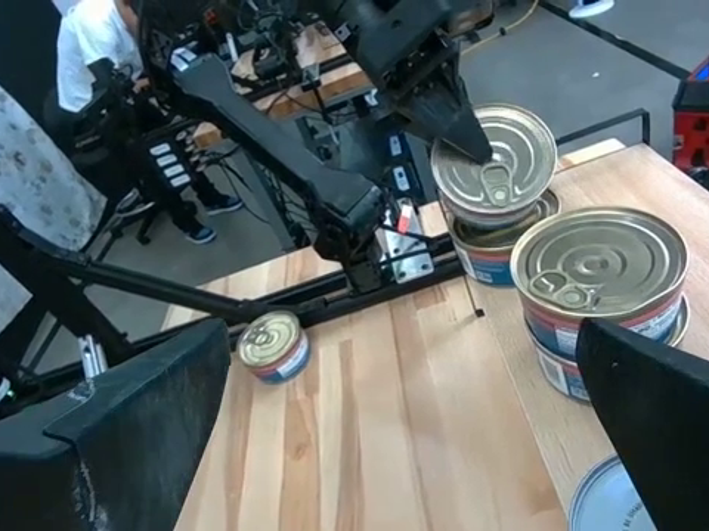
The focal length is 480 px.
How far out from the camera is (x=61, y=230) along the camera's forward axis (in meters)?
3.225

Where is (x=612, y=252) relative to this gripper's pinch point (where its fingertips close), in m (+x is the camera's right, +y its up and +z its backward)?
(0.122, 0.024, -0.139)

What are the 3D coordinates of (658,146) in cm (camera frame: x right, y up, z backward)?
(129.2, 50.6, -198.8)

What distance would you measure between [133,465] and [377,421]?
0.452 meters

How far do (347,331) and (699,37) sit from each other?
303.8cm

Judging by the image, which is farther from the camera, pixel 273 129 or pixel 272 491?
pixel 273 129

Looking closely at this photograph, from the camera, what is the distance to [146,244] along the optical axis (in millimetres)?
3162

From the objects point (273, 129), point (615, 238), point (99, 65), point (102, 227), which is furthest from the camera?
point (102, 227)

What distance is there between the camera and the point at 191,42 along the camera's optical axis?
1.865 feet

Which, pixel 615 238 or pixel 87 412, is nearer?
pixel 87 412

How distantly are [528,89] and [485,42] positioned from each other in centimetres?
113.1

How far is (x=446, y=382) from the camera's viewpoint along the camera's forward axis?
0.501 meters

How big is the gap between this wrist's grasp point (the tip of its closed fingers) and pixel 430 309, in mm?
492

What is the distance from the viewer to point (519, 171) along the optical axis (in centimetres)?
33.2

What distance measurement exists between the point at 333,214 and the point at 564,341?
0.344m

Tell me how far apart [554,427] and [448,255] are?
0.379 metres

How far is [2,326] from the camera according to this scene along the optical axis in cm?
256.5

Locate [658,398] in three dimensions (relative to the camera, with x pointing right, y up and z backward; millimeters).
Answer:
(52, -23, -81)

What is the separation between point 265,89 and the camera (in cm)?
156.5

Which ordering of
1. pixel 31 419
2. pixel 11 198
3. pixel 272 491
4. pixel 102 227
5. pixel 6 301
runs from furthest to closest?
pixel 102 227, pixel 11 198, pixel 6 301, pixel 272 491, pixel 31 419

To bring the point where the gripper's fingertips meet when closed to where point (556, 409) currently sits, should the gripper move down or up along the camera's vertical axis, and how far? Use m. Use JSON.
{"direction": "down", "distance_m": 0.068}

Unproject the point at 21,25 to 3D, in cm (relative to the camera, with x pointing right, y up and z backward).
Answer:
(-227.7, 164.3, -329.9)

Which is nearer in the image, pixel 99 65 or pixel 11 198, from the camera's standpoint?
pixel 99 65

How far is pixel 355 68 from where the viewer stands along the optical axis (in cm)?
148.0

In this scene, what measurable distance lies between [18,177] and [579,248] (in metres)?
3.571

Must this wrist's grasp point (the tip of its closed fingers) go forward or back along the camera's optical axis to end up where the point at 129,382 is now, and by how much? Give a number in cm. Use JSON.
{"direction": "back", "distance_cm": 3.6}

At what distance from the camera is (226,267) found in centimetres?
252.8
